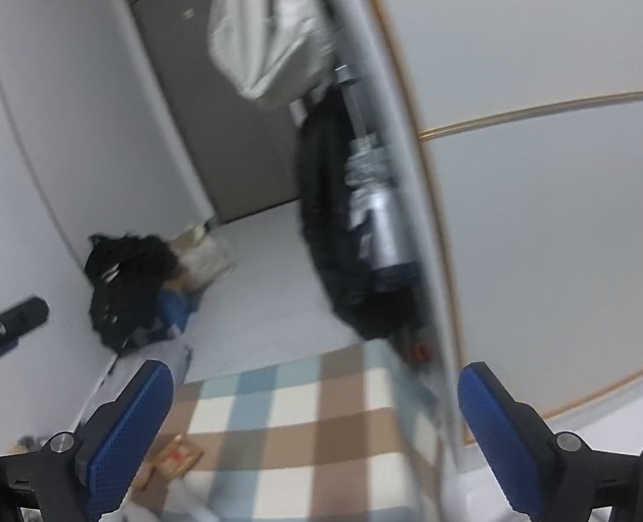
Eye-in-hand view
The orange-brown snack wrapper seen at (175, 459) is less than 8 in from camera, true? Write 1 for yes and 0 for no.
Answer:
0
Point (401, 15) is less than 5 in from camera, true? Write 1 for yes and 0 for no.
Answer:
0
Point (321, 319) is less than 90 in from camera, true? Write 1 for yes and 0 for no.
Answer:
1
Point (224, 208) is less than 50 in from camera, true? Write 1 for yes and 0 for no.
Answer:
0
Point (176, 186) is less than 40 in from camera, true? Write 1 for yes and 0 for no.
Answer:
0
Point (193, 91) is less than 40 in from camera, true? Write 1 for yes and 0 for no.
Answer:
0
